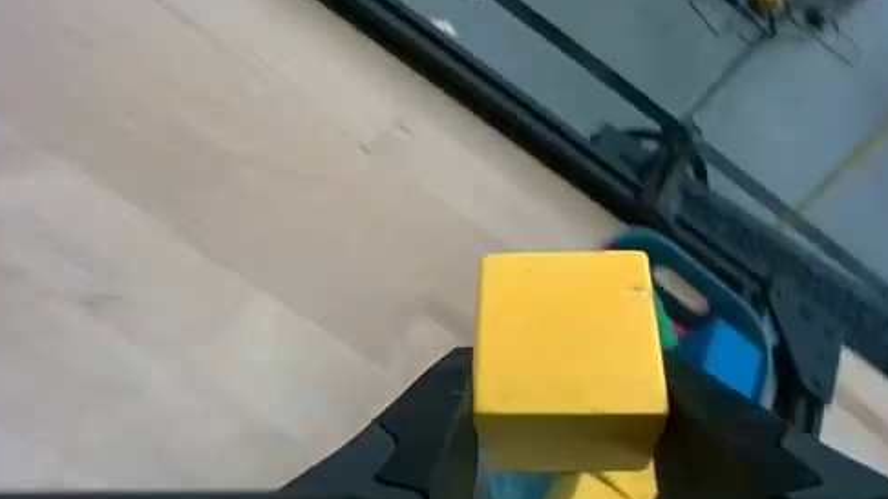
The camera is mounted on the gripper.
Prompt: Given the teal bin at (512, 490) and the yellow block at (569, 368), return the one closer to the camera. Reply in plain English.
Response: Checking the teal bin at (512, 490) against the yellow block at (569, 368), the one with less depth is the yellow block.

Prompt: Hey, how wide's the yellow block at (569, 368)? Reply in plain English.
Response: From the image, the width of the yellow block at (569, 368) is estimated at 2.9 centimeters.

